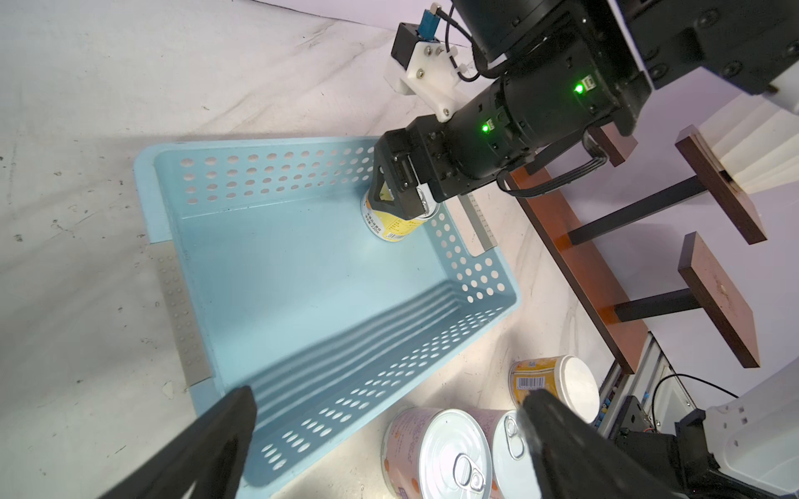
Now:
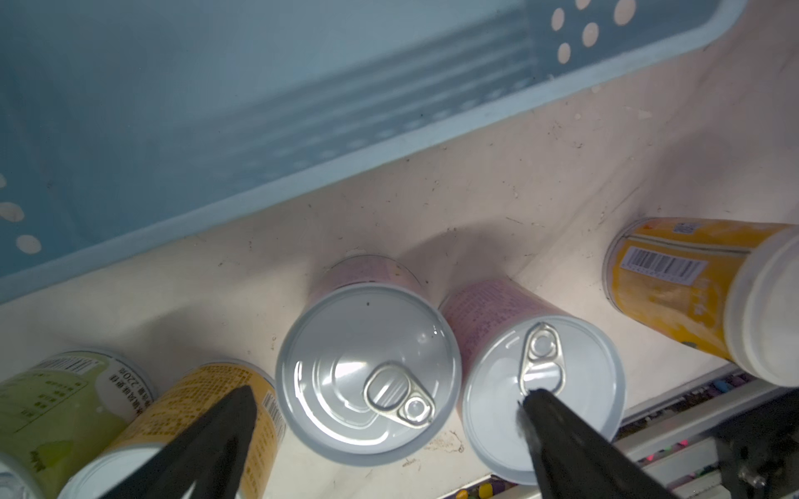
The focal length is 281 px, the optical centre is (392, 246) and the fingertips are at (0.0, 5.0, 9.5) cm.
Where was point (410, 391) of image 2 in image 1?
[472, 470]
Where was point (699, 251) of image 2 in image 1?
[540, 373]
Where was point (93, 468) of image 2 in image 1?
out of view
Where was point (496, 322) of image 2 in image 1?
[490, 422]
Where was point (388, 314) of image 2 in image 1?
[455, 424]
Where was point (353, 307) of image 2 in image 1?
[441, 425]
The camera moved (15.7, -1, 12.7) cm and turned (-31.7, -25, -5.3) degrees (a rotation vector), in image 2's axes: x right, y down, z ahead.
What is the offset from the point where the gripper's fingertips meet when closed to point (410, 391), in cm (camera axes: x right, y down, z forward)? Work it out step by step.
Same point in image 1: (472, 470)
Lens distortion: small
With the camera's turn undone = (472, 470) rotated by (31.7, 25, 5.3) degrees = (577, 310)
Disparity in x = 577 - 410 = 167 px
Pixels from centre = 577 - 392 = 185 px
Depth = (focal length × move right - pixels from centre × move ahead) / disparity = (281 × 15.7 - 185 × 12.7) / 167 = (4411.7 - 2349.5) / 167 = 2062.2 / 167 = 12.3 cm
Right of the camera ≈ 0.8 cm
Down from the camera ≈ 6.0 cm
From the fingertips = (right, down, depth) - fingertips = (0.8, 6.0, 12.3) - (0.0, 5.0, 9.5) = (0.8, 1.0, 2.8) cm
Between the fingers? no
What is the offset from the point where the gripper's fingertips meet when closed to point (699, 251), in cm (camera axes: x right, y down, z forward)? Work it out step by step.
Same point in image 1: (540, 373)
Lens distortion: small, but non-square pixels can throw off triangulation
Estimated depth ≈ 13.9 cm
Right of the camera = (x - centre x) × depth / focal length = (699 - 392) × 13.9 / 281 = 15.2 cm
Down from the camera = (y - centre y) × depth / focal length = (251 - 246) × 13.9 / 281 = 0.2 cm
From the fingertips = (right, down, depth) - fingertips = (15.2, 0.2, 13.9) - (0.0, 5.0, 9.5) = (15.2, -4.8, 4.4) cm
Between the fingers? no
